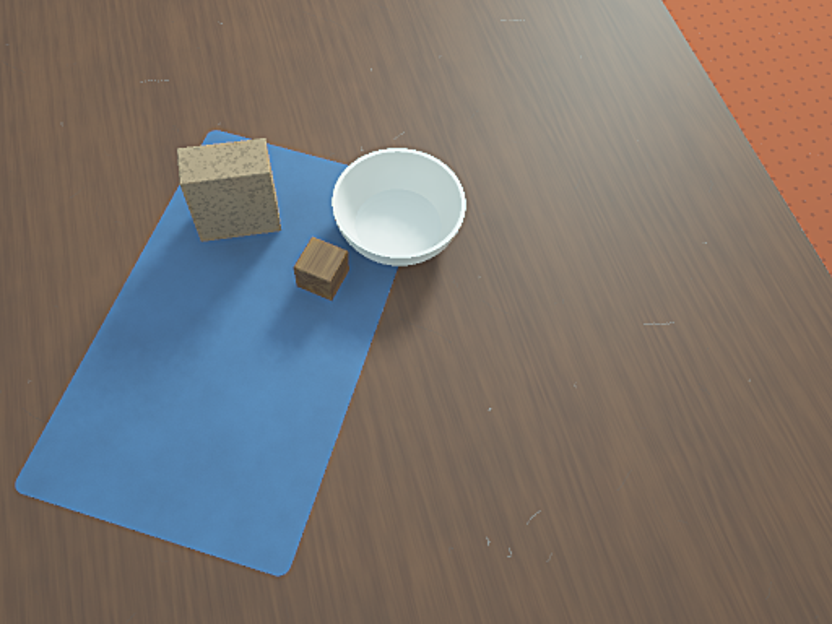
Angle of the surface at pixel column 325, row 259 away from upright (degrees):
90
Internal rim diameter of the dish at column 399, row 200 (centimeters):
10.9
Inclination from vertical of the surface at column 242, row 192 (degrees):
0
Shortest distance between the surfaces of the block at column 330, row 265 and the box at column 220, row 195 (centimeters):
4.1
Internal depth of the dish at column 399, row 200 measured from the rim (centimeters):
3.6
